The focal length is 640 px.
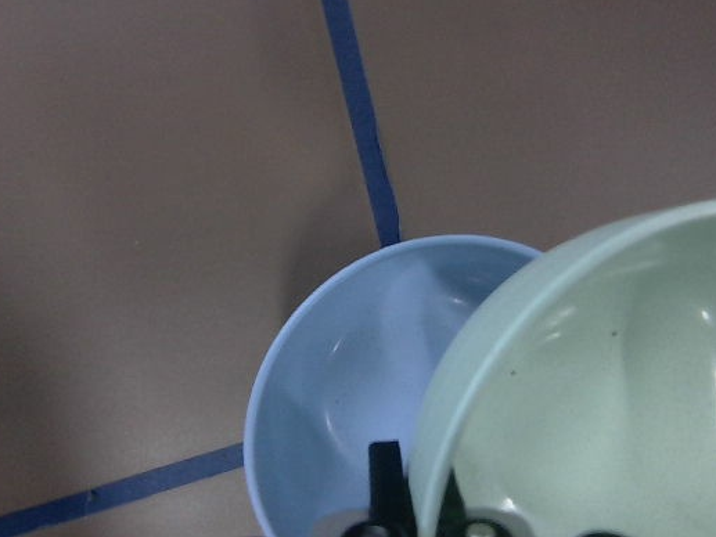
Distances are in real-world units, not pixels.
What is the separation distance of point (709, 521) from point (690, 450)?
0.020 metres

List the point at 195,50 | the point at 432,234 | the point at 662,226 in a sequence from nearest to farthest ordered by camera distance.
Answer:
the point at 662,226 → the point at 195,50 → the point at 432,234

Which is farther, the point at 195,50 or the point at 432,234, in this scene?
the point at 432,234

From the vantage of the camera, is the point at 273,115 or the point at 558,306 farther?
the point at 273,115

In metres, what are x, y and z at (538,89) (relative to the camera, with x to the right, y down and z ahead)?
(0.074, -0.074, 0.263)

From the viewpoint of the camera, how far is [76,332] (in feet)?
0.822

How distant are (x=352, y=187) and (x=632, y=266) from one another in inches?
4.91

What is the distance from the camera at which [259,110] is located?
0.249m

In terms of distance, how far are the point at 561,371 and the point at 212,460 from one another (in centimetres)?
15.4

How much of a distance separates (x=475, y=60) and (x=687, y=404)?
15.3 centimetres

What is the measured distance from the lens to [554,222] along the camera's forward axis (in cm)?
27.1

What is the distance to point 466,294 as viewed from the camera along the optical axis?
0.805 feet

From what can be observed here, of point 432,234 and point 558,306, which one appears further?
point 432,234

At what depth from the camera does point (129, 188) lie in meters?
0.247

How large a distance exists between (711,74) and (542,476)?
19.6cm

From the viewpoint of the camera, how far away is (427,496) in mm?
127

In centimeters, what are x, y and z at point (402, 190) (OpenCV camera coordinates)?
(1.8, -3.2, 26.1)

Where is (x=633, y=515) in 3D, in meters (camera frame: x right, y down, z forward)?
(0.077, 0.069, 0.182)

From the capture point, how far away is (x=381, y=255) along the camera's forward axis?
22.0cm

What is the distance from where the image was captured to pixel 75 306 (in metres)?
0.249

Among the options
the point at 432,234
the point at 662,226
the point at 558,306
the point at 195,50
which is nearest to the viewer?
the point at 662,226

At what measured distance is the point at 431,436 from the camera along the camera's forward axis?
13.5 centimetres

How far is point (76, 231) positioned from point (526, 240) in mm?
180
